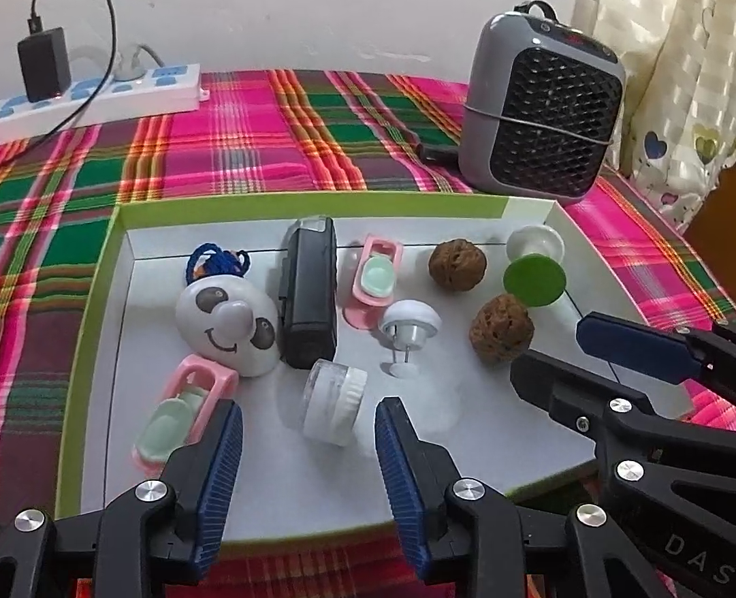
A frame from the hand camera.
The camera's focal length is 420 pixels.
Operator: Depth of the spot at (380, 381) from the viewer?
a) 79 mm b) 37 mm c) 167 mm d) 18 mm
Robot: c) 167 mm
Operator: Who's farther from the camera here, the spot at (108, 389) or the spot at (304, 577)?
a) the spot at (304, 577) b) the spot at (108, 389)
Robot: b) the spot at (108, 389)
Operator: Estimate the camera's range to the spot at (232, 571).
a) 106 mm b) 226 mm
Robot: a) 106 mm
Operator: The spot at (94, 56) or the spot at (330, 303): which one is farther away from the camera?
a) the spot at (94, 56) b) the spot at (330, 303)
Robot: a) the spot at (94, 56)
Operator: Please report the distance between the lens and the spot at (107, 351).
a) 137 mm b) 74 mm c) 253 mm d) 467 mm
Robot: a) 137 mm
